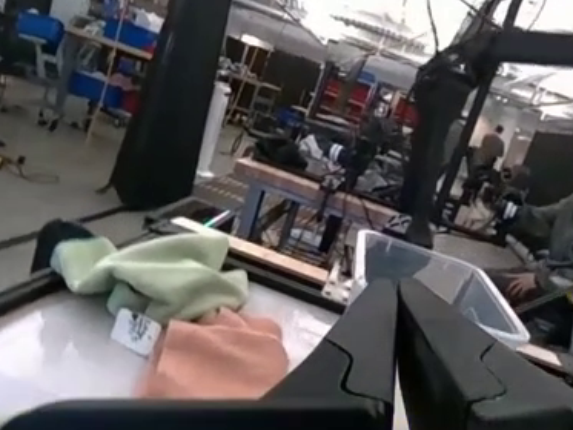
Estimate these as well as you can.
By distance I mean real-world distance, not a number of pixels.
measured distance point (65, 277) to point (56, 22): 5.08 m
point (280, 143) depth estimate: 2.06 m
point (384, 68) or point (188, 19) farther away: Point (384, 68)
line length point (447, 283) to point (280, 143): 1.47 m
which farther point (56, 22) or point (65, 277): Point (56, 22)
point (447, 283) camera range: 0.67 m
